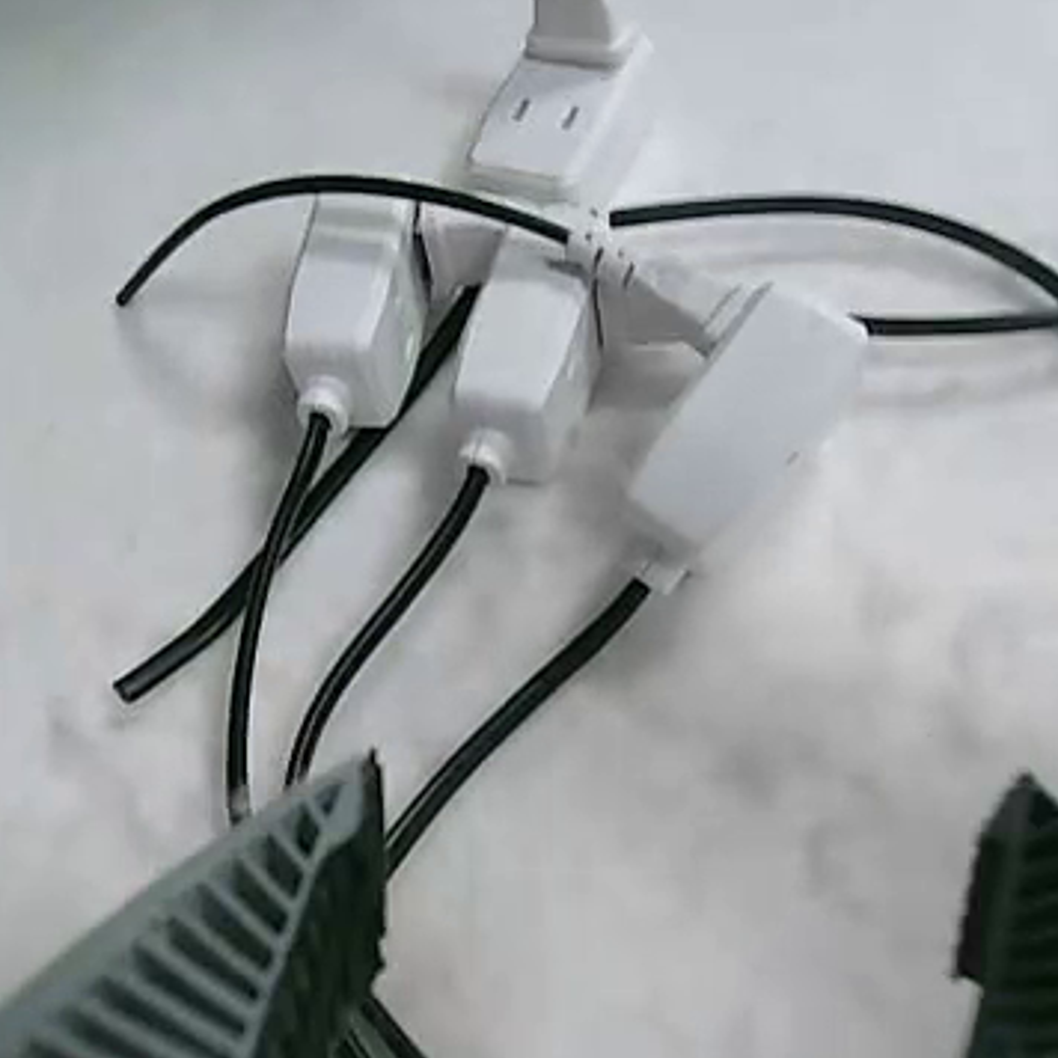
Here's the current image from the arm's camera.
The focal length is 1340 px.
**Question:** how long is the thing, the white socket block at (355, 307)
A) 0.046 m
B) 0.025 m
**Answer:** A) 0.046 m

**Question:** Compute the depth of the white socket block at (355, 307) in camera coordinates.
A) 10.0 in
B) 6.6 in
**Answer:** A) 10.0 in

